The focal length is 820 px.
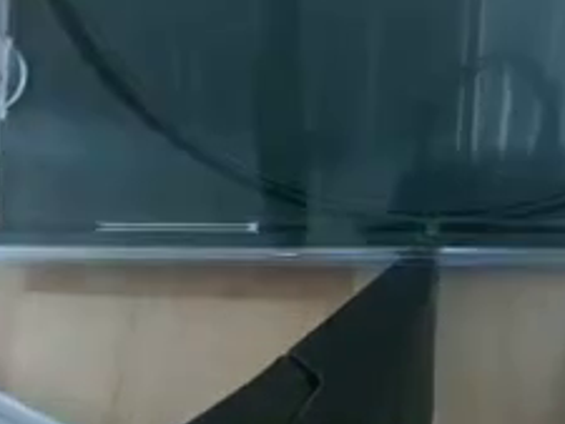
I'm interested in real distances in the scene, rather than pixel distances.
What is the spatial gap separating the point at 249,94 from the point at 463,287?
0.134 ft

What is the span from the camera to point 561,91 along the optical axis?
109mm

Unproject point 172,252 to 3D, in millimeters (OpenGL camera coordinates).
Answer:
(-14, -5, -114)

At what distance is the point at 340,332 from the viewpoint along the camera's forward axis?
8.2 centimetres

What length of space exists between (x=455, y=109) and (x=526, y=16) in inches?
0.67

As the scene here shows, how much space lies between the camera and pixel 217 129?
0.118m

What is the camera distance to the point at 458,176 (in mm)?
112

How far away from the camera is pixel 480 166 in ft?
0.365

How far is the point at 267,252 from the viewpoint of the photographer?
11.4cm

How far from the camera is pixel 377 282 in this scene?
0.096 metres

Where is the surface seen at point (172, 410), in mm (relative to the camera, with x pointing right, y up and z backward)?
(-13, -25, -110)

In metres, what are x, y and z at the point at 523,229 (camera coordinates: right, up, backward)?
(0.033, -0.003, -0.108)

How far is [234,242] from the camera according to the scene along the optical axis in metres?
0.114

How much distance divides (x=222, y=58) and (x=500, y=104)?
1.60 inches

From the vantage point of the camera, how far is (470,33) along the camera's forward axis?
0.113 m

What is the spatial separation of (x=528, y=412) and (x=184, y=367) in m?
0.044
